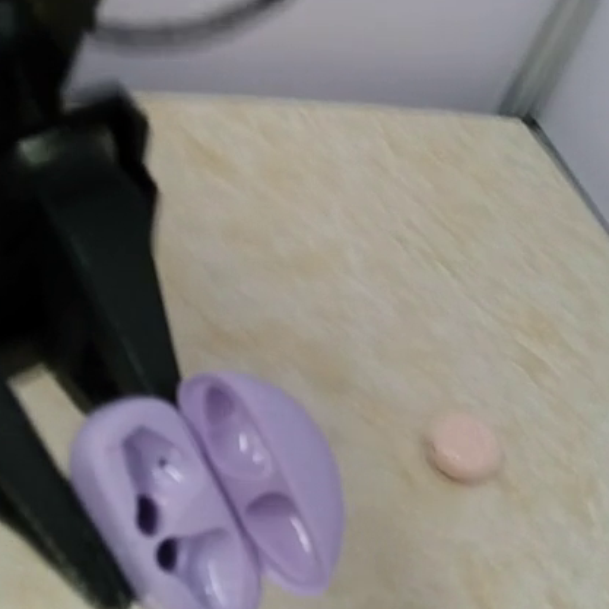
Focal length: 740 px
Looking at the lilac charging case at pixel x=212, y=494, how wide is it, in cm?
4.4 centimeters

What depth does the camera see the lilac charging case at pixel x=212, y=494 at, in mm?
135 millimeters

